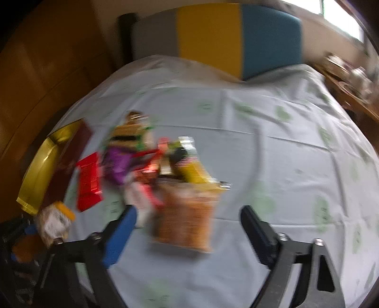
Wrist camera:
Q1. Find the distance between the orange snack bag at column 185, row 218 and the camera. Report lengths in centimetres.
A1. Approximately 15.9 cm.

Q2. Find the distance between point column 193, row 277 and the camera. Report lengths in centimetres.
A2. Approximately 14.0 cm.

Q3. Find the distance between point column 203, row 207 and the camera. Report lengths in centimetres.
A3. Approximately 16.2 cm.

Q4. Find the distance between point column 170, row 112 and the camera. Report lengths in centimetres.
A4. Approximately 32.1 cm.

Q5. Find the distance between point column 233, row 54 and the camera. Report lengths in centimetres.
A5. Approximately 61.8 cm.

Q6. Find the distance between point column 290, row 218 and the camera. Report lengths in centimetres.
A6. Approximately 16.3 cm.

